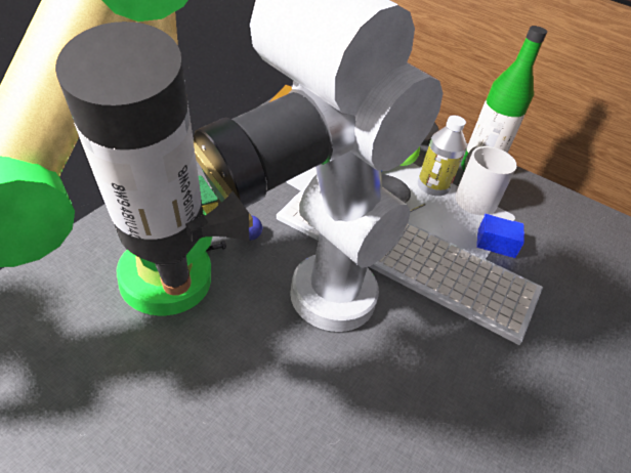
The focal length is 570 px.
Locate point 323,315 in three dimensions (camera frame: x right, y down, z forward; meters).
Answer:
(0.011, 0.112, 0.806)

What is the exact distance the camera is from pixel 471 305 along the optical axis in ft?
2.897

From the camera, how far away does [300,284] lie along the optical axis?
838 mm

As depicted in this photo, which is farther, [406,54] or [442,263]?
[442,263]

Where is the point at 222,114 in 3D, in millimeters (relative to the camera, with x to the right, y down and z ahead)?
(-432, -570, 2611)

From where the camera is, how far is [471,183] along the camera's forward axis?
103.1cm

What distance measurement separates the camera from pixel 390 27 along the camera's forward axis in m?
0.464

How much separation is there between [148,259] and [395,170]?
728 millimetres

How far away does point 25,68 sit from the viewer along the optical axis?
482mm

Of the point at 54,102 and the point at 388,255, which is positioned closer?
the point at 54,102

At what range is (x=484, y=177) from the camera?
3.303ft

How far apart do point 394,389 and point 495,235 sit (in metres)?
0.346

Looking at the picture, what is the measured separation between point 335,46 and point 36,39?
262 mm

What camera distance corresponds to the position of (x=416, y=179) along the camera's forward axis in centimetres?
111.4

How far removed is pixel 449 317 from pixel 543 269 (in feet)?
0.734

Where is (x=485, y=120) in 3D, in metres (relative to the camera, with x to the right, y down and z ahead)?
(0.320, -0.219, 1.071)

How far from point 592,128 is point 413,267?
63.4cm

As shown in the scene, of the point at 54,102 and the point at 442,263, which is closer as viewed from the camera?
the point at 54,102

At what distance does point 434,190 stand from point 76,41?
0.820 meters

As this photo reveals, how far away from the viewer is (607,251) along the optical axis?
1042mm

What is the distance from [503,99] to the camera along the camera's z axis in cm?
102.4
